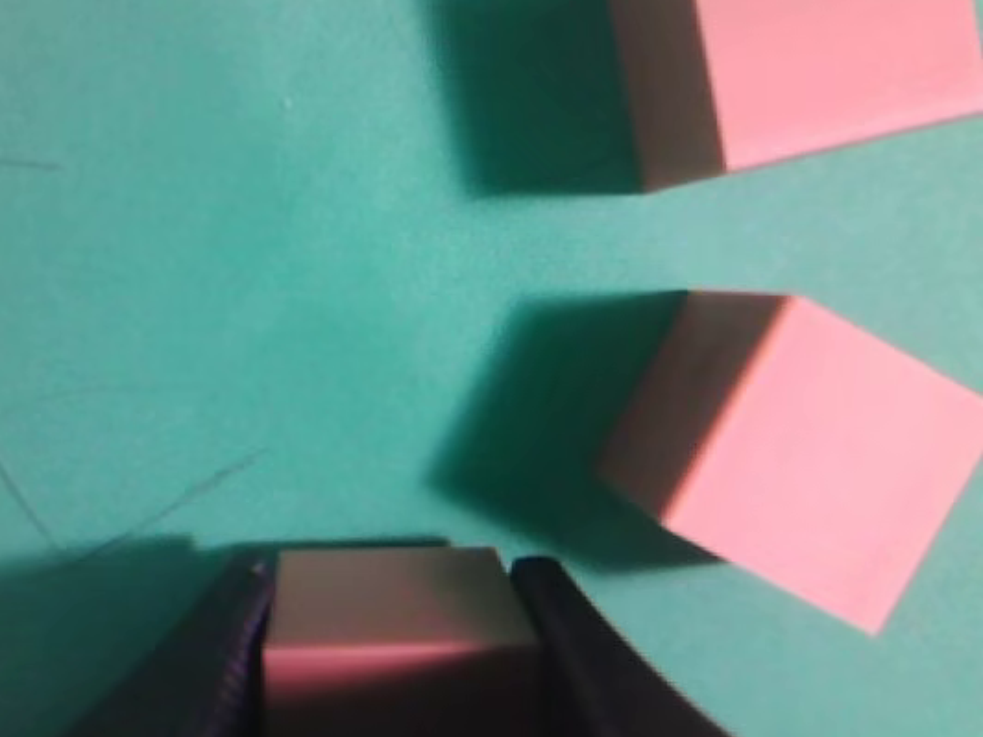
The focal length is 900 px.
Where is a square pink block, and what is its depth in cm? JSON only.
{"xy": [780, 438], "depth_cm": 10.4}
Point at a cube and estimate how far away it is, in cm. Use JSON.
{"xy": [767, 50], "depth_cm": 10.0}
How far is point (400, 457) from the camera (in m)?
0.13
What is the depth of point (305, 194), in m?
0.13
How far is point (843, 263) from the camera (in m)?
0.13
